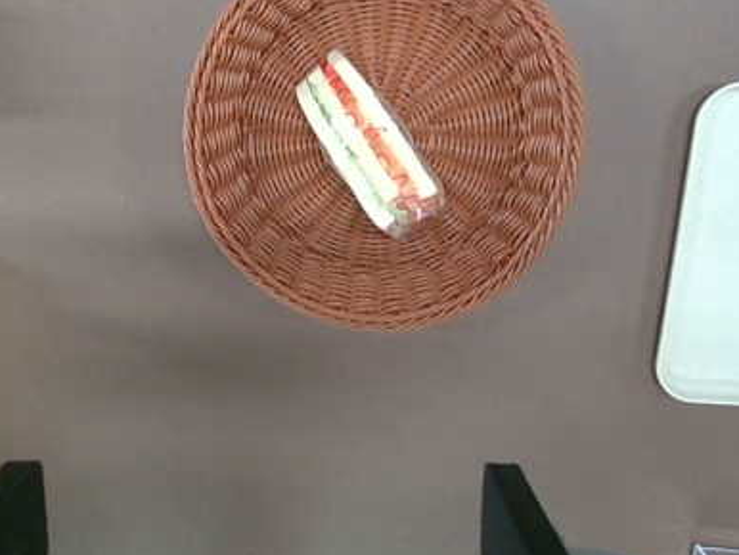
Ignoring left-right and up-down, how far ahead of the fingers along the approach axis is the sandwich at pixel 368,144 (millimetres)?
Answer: 356 millimetres from the fingertips.
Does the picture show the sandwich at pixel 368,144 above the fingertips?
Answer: Yes.
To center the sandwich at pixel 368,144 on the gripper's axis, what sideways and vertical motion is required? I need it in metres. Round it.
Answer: Move the gripper 0.04 metres right and 0.06 metres up.
